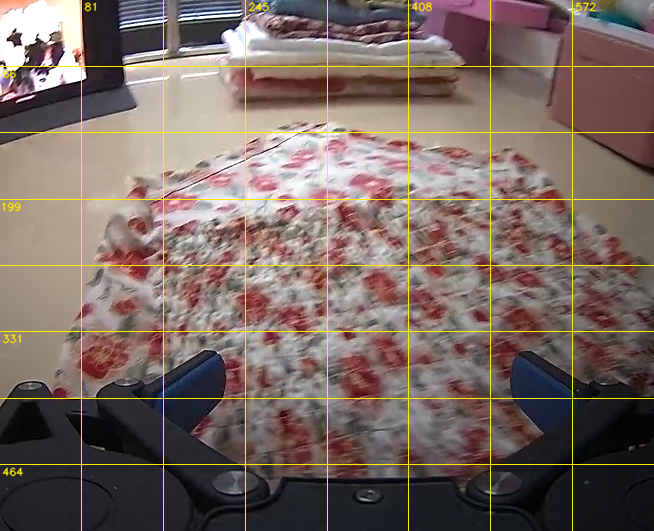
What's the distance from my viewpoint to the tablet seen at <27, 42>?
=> About 43.8 centimetres.
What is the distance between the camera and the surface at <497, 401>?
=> About 16.9 centimetres.
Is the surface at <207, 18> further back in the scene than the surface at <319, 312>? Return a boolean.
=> True
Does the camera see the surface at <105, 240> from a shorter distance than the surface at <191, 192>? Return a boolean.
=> True
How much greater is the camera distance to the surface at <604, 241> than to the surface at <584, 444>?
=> About 20.5 centimetres.
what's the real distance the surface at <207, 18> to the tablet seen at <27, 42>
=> About 34.2 centimetres.
